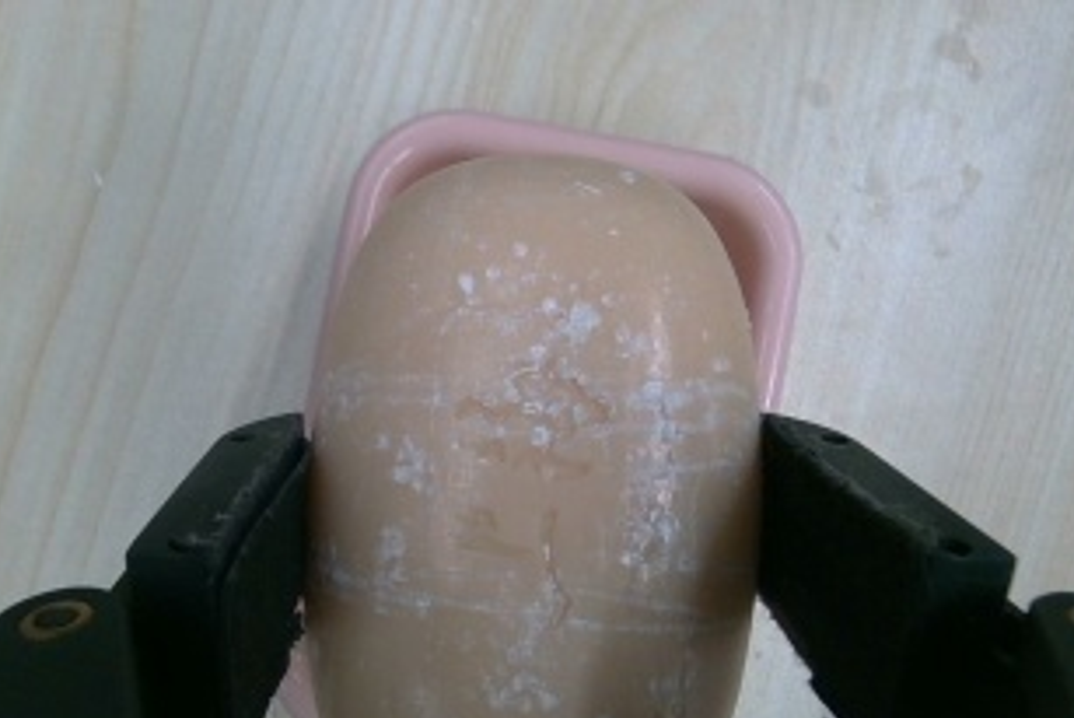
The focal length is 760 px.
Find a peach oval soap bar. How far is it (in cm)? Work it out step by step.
Position in the image: (537, 418)
Opposite edges: (313, 499), (757, 499)
Apparent size = 757 - 313 = 444 px
Real size: about 5.0 cm
Distance from the camera = focal length * real size / apparent size = 760 * 5.0 / 444 = 8.6 cm
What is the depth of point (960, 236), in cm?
16.7
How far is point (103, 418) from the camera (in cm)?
17.6
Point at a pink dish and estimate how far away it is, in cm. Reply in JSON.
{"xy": [442, 138], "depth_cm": 14.7}
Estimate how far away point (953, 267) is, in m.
0.17
